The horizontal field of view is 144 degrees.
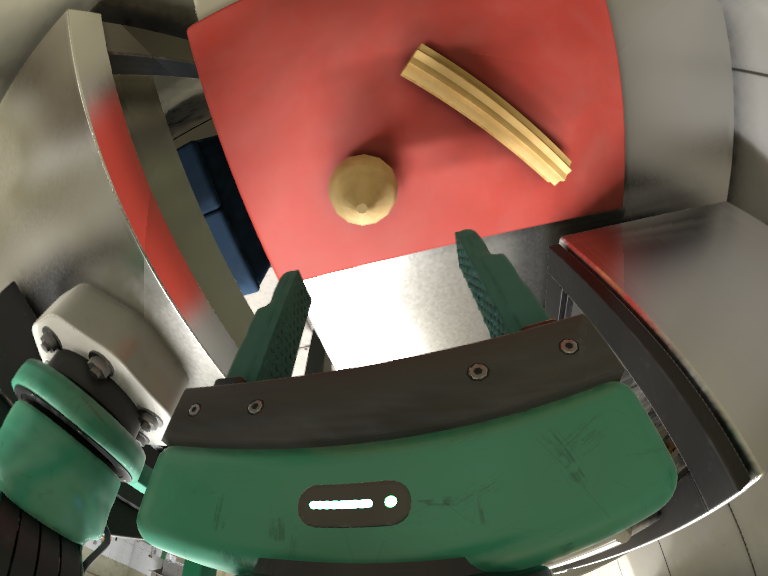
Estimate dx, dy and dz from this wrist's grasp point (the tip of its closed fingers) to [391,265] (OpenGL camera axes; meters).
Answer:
(0.009, 0.009, -0.116)

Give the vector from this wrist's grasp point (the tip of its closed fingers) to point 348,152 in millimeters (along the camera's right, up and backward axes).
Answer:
(-23, 86, -50)

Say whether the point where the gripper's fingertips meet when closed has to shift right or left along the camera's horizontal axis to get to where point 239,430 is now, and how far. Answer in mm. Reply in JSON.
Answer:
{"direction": "left", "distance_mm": 30}

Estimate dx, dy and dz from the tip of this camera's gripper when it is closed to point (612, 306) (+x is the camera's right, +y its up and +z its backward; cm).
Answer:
(15.1, -2.2, -0.9)

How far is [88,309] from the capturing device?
154 millimetres

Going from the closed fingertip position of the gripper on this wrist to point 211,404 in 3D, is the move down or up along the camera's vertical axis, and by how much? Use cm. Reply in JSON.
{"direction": "down", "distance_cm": 4.1}

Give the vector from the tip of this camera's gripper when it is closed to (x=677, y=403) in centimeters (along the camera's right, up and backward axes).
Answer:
(15.5, -7.0, 5.4)

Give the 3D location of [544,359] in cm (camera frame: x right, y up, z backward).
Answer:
(3.3, -1.5, -5.5)

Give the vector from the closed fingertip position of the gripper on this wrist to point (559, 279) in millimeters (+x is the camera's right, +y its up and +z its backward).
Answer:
(151, -3, -78)

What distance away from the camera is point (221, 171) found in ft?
2.031

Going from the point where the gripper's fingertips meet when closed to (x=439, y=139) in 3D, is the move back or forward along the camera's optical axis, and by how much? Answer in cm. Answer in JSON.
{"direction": "forward", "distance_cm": 4.8}

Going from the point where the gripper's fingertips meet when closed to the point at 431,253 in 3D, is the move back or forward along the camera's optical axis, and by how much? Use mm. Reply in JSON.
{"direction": "forward", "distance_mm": 111}

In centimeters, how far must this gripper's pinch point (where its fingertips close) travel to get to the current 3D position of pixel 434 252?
12.2

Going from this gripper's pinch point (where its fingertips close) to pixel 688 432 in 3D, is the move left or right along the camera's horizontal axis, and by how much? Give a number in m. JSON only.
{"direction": "right", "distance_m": 0.157}

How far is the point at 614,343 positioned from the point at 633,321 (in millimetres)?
22

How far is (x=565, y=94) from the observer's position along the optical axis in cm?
17.7

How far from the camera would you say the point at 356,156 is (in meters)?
0.188

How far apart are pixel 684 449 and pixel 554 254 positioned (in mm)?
182

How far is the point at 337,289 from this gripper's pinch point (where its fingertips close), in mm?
133
